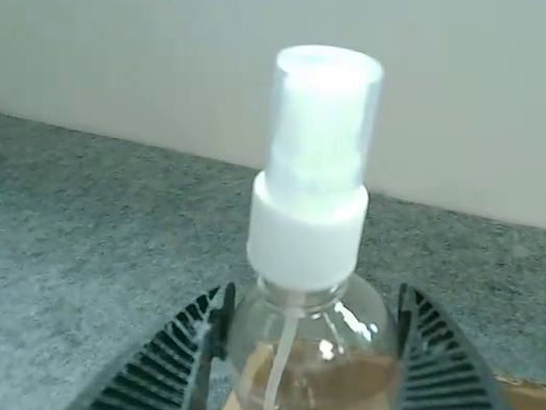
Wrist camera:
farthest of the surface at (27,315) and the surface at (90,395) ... The surface at (27,315).
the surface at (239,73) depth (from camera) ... 13.6 inches.
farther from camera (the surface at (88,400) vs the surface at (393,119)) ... The surface at (393,119).
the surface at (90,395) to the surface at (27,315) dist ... 7.4 inches.
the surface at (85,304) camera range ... 9.8 inches.
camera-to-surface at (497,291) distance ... 9.5 inches.
